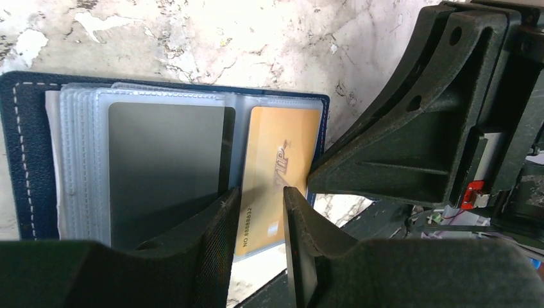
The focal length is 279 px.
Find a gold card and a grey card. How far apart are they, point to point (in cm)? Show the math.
Gold card: pixel (276, 154), depth ≈ 15.8 cm
Grey card: pixel (166, 159), depth ≈ 11.9 cm
Gap across the image ≈ 4.7 cm
Depth gap = 15.8 − 11.9 = 3.9 cm
Distance = √(gap across the image² + depth gap²) = √(4.7² + 3.9²) = 6.1 cm
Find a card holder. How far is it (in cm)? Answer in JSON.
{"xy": [19, 159], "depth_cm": 9.3}
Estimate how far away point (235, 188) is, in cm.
13.8
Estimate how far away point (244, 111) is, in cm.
14.0
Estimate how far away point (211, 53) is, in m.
0.127
